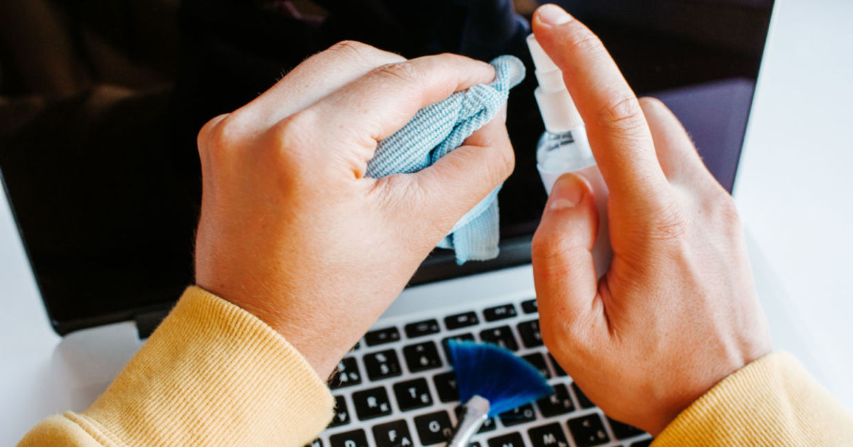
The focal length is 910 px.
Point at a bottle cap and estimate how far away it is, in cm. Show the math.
Location: (552, 92)
Edges: (530, 34), (566, 131)
Span in pixels = sqrt((566 - 530)^2 + (131 - 34)^2) = 103 px
Real span ≈ 3.9 cm
Distance = focal length * real span / span in pixels = 910 * 3.9 / 103 = 34.5 cm
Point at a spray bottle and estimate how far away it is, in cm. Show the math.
Location: (566, 145)
Edges: (530, 34), (606, 270)
Span in pixels = sqrt((606 - 530)^2 + (270 - 34)^2) = 248 px
Real span ≈ 9.8 cm
Distance = focal length * real span / span in pixels = 910 * 9.8 / 248 = 36.0 cm
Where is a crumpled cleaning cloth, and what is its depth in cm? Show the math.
Location: (444, 139)
Edges: (457, 262), (494, 59)
Span in pixels = sqrt((494 - 457)^2 + (262 - 59)^2) = 206 px
Real span ≈ 7.6 cm
Distance = focal length * real span / span in pixels = 910 * 7.6 / 206 = 33.6 cm
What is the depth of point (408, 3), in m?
0.357
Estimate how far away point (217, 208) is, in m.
0.323
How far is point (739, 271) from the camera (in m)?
0.363
